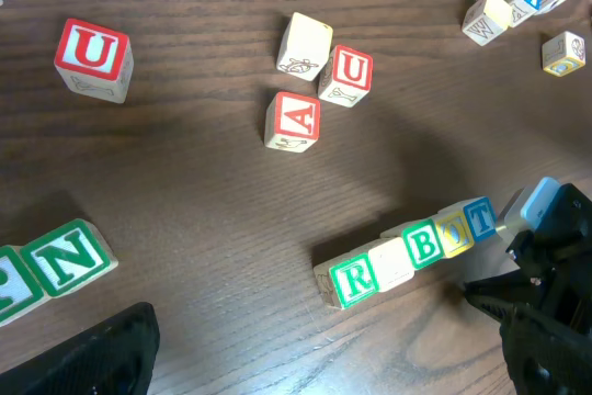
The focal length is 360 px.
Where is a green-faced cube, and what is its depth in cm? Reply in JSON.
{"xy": [67, 258], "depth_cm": 17.3}
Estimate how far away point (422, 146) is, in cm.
30.9
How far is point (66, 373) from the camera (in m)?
0.064
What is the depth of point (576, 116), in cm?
40.2
